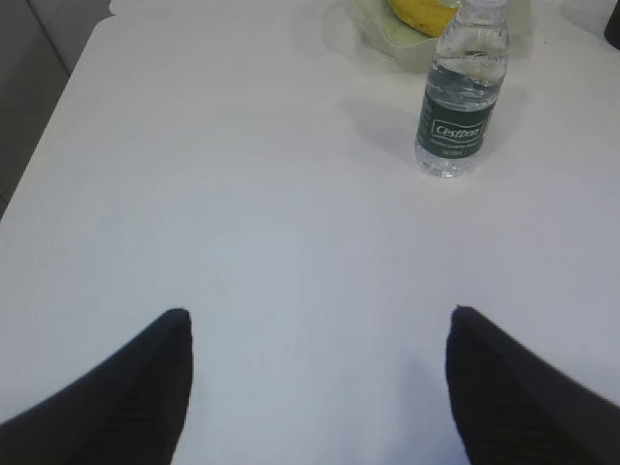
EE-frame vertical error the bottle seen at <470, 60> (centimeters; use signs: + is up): 5.3
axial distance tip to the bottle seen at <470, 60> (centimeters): 27.2
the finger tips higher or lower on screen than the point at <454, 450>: higher
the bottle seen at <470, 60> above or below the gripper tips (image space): above
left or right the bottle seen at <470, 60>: right
